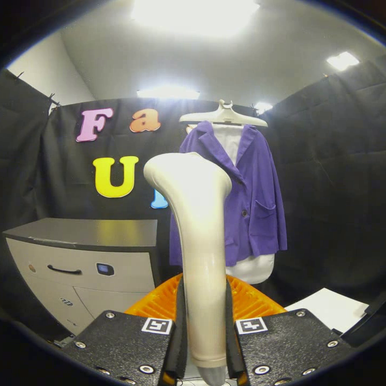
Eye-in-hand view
Need the camera-distance difference: the white shirt near (x=253, y=268) minus the grey cabinet near (x=87, y=262). Give it in cm. No need to be exact. Answer in a sentence. Answer: Measured from the camera, the white shirt near (x=253, y=268) sits behind the grey cabinet near (x=87, y=262) by 24 cm.
Need the camera-distance difference: the surface at (x=157, y=219) minus the purple jacket near (x=251, y=198). Give it in cm. No need to be exact. Answer in a sentence. Answer: Measured from the camera, the surface at (x=157, y=219) sits behind the purple jacket near (x=251, y=198) by 54 cm.
Need the camera-distance difference: the surface at (x=208, y=90) minus the surface at (x=261, y=265). Give it in cm. No need to be exact. Answer in a sentence. Answer: Measured from the camera, the surface at (x=208, y=90) sits behind the surface at (x=261, y=265) by 211 cm.
